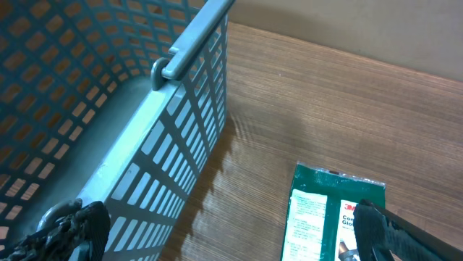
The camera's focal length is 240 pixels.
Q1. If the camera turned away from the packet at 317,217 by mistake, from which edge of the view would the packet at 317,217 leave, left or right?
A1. right

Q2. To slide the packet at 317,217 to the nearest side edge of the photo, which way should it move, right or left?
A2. right

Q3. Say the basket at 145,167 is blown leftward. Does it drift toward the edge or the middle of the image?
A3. the edge

